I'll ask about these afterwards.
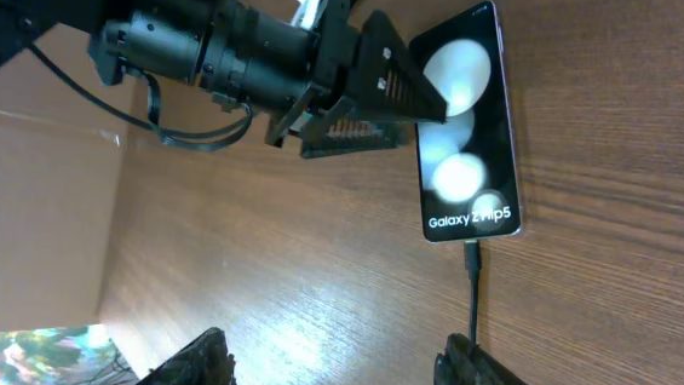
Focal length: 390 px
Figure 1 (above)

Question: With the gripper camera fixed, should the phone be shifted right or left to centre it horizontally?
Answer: left

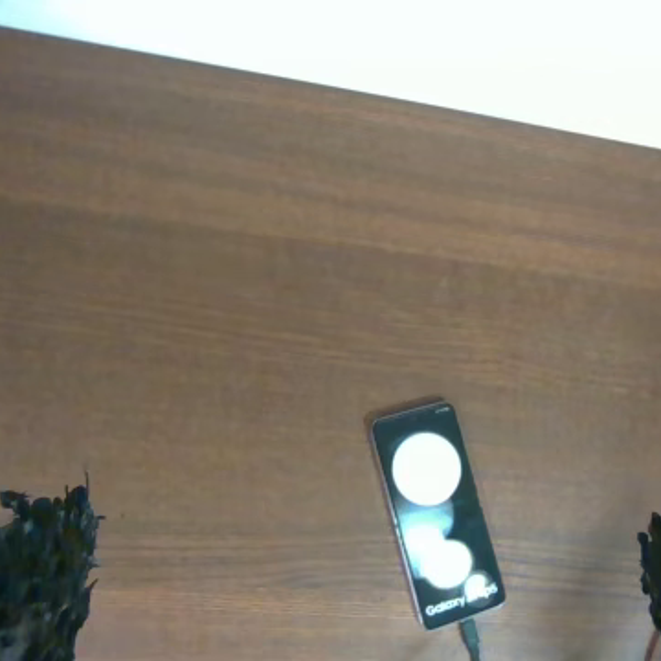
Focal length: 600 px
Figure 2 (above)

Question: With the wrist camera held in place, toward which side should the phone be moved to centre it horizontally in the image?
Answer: left

